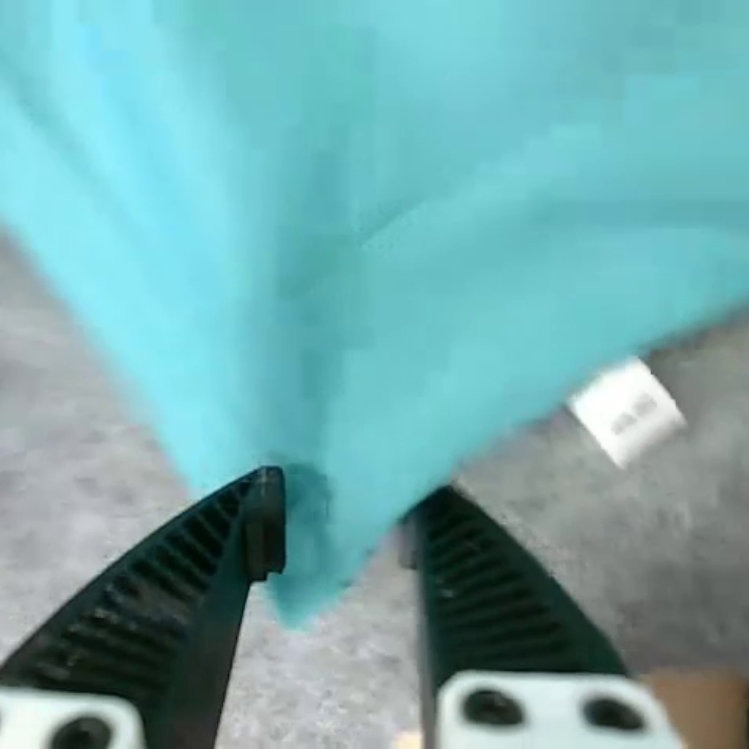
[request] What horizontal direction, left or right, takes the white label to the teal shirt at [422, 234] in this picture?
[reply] left
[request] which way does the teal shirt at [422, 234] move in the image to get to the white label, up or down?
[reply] down
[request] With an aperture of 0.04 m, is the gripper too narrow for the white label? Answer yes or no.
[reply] No
